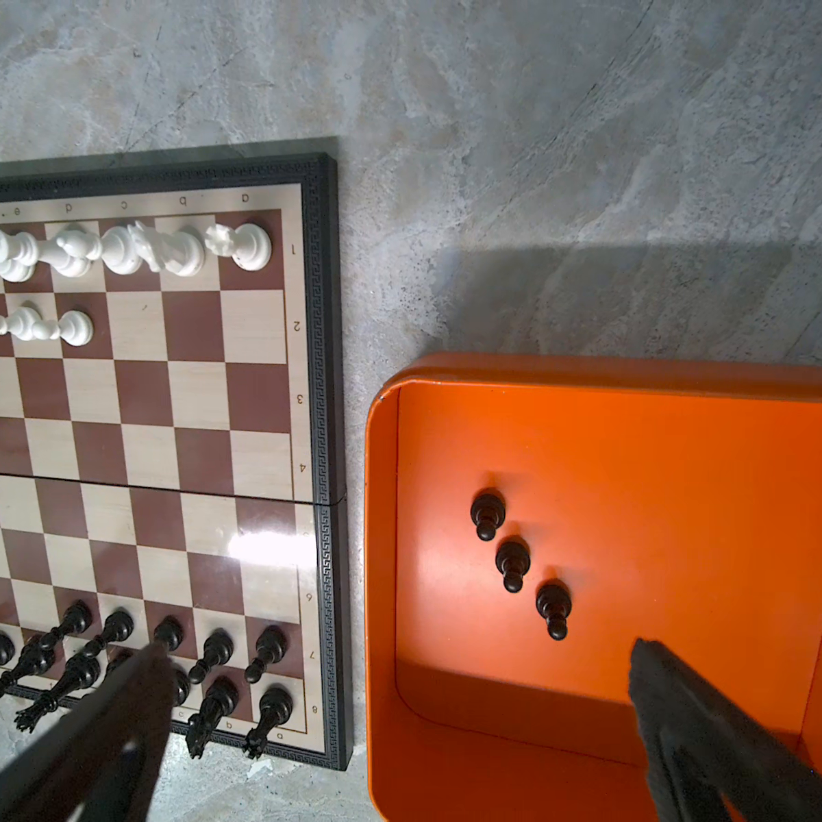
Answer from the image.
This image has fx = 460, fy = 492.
**Question:** Would the left arm have the shorter reach to the board at x=122, y=472, if arms stood at the photo's left and right edges?
(A) no
(B) yes
**Answer:** B

**Question:** From the camera's view, which way, right or left, would the gripper need to slide to meet the black pawn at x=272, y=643?
(A) left
(B) right
**Answer:** A

**Question:** Suppose the black pawn gets flicked horizontally so it crosses the whole picture before leaving. Does it go left or right?
(A) left
(B) right
**Answer:** B

